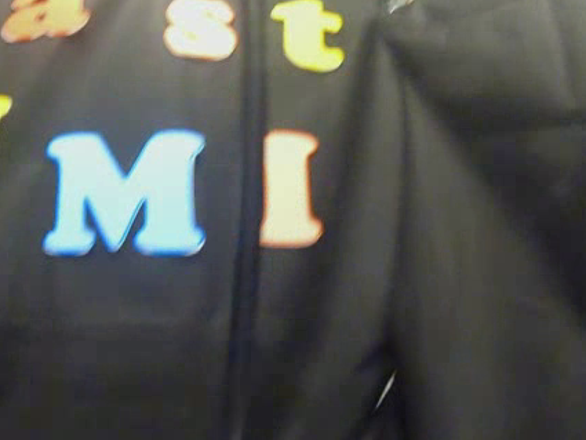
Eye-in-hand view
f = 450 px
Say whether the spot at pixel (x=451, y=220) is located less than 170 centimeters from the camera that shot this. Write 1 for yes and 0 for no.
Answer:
1
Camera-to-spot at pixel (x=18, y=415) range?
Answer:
About 76.1 centimeters
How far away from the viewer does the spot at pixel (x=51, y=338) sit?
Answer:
About 80.8 centimeters
